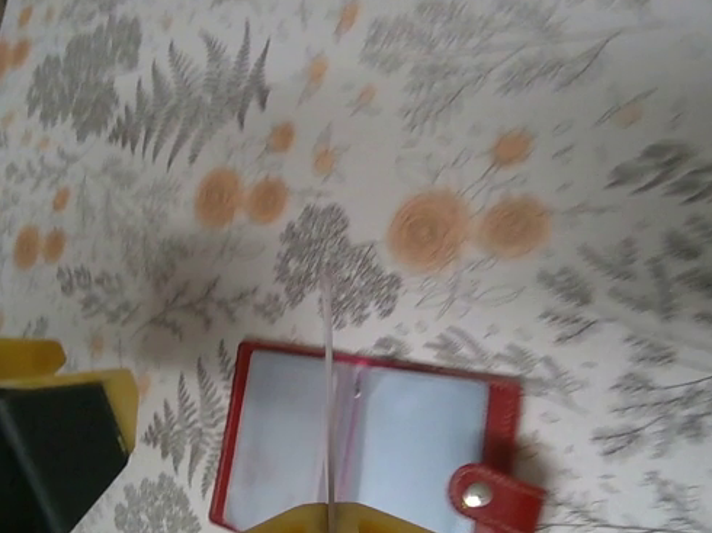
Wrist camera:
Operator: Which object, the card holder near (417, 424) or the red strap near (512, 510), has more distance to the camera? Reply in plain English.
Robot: The card holder is more distant.
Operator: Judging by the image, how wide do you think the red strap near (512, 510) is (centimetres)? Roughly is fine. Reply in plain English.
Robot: 2 cm, roughly.
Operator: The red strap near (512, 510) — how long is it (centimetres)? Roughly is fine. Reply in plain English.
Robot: Roughly 4 cm.
